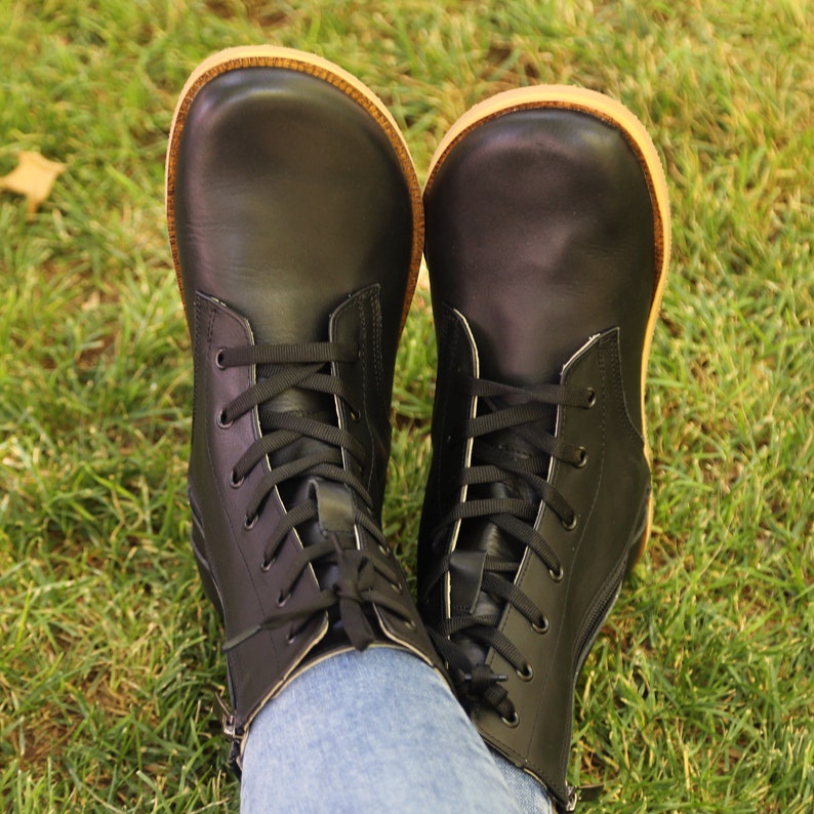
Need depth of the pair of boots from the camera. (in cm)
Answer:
roughly 59.8 cm
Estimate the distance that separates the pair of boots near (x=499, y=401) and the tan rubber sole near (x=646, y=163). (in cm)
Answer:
roughly 11.7 cm
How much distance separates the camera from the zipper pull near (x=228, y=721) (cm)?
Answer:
roughly 53.8 cm
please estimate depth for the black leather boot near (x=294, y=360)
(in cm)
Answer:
roughly 58.4 cm
